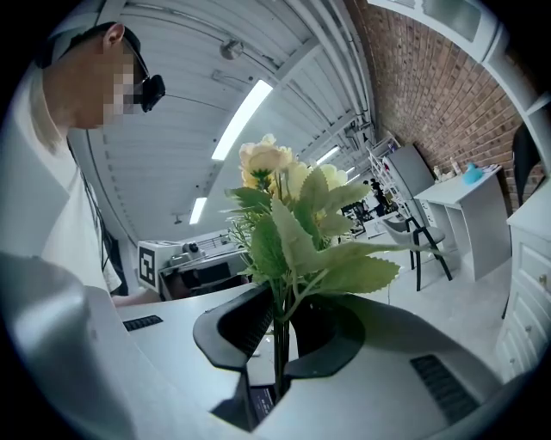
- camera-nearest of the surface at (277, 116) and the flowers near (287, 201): The flowers near (287, 201)
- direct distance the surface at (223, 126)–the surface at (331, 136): 236 centimetres
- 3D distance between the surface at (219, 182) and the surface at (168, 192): 105 centimetres
